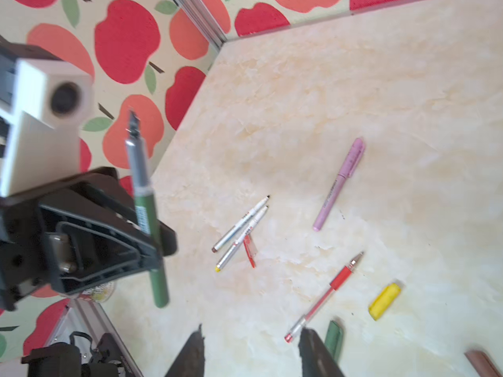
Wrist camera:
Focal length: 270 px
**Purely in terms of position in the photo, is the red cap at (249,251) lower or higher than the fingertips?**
Higher

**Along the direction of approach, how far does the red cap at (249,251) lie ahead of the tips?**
Around 275 mm

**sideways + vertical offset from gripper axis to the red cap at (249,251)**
Right: 1 mm; down: 179 mm

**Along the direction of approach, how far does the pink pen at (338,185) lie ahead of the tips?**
Around 270 mm

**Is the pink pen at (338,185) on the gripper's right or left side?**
Right

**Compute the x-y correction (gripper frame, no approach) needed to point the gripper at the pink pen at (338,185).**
Right: 124 mm; down: 71 mm

